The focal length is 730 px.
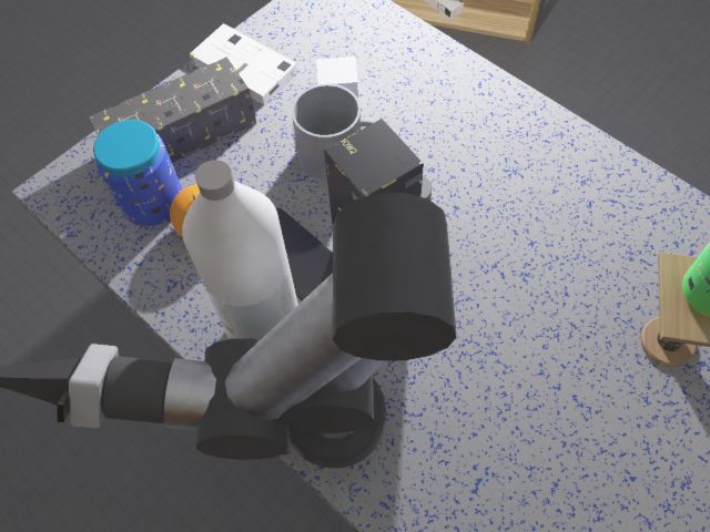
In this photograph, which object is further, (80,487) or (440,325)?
(80,487)

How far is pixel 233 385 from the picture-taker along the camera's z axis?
0.649 m

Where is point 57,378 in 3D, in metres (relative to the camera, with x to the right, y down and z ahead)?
(-0.270, 0.102, 0.664)

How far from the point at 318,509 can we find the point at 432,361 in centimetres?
75.2

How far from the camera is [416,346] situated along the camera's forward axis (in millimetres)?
516

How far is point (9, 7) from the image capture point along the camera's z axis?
7.252 ft

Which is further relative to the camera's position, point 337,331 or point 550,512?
point 550,512

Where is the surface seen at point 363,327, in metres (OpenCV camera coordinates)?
(0.006, 0.041, 0.487)

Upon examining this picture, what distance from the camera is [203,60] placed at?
1057mm

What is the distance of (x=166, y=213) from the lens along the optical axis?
930mm

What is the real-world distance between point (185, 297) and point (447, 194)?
359 millimetres

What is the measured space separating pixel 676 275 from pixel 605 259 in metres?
0.144

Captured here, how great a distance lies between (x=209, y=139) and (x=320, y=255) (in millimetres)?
239

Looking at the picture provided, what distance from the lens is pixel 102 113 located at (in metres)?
0.946

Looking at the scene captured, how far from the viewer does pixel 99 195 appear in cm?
97.2

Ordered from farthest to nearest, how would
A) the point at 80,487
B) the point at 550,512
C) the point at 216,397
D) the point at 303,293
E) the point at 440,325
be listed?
the point at 80,487
the point at 303,293
the point at 550,512
the point at 216,397
the point at 440,325

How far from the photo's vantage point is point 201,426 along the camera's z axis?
66.3cm

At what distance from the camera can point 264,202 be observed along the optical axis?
2.164 ft

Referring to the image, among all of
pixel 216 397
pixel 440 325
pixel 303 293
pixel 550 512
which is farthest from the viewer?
pixel 303 293

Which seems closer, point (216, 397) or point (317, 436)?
point (216, 397)

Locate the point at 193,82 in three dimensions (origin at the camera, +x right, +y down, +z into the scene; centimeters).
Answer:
(-21.3, -24.3, 96.7)

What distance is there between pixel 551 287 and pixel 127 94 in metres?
1.518

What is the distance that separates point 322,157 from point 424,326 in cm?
48.4
